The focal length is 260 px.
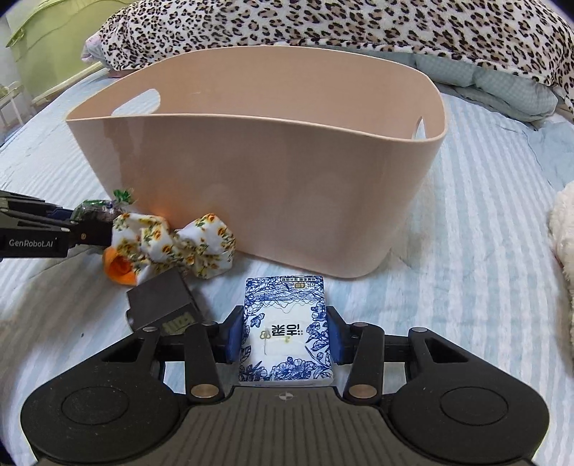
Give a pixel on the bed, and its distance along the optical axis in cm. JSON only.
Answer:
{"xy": [484, 251], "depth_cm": 18.5}

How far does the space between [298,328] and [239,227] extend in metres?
0.076

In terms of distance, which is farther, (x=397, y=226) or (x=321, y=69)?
(x=321, y=69)

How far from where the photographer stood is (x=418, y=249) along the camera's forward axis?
0.191 m

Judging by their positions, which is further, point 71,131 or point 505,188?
point 505,188

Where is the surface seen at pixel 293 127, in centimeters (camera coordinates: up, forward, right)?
(4.9, 9.6, 0.3)

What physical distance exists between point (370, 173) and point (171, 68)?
0.969 ft

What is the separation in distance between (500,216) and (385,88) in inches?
6.88

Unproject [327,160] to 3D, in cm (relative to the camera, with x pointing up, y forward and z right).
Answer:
(3.8, 10.4, 1.7)

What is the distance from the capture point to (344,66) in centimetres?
21.9

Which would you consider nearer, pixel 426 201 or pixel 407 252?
pixel 407 252

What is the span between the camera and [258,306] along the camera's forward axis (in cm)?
12.8

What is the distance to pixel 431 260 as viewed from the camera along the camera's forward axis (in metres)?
0.184

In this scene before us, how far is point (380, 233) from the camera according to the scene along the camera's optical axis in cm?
13.9

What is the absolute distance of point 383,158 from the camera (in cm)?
9.6

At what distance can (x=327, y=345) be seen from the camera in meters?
0.113

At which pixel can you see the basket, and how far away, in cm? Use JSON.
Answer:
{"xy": [251, 186], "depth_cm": 13.1}

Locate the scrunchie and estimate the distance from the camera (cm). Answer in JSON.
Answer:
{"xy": [179, 240], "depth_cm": 15.1}

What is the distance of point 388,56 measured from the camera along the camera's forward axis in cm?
42.6

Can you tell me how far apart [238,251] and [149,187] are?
80 millimetres
